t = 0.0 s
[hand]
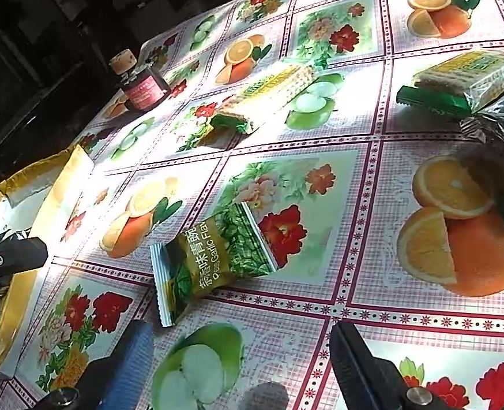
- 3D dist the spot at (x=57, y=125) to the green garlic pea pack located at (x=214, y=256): 1.92 m
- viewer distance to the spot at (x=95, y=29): 2.66 m
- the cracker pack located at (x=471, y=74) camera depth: 0.18 m
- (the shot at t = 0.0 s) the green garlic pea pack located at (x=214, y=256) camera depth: 0.19 m
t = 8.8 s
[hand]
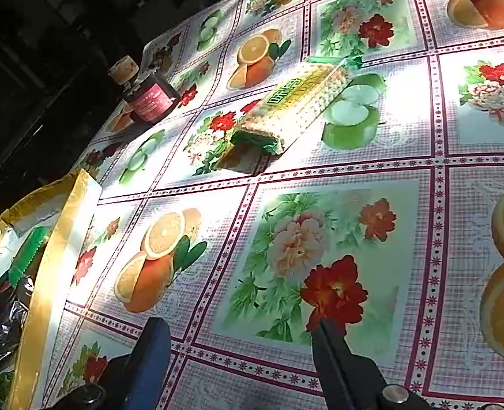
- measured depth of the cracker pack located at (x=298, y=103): 0.24 m
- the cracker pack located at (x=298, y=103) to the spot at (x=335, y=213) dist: 0.09 m
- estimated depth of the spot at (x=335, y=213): 0.19 m
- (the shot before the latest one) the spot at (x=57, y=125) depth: 1.73 m
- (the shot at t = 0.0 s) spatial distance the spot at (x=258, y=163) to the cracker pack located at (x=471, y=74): 0.16 m
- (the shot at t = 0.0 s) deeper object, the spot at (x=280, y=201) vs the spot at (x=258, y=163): the spot at (x=258, y=163)
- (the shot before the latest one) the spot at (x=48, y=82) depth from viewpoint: 2.96 m
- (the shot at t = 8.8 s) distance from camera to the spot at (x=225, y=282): 0.20 m
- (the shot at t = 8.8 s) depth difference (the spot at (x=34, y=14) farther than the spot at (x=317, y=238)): 2.28 m
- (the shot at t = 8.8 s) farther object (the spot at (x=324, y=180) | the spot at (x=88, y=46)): the spot at (x=88, y=46)
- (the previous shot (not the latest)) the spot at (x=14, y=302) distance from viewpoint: 0.25 m
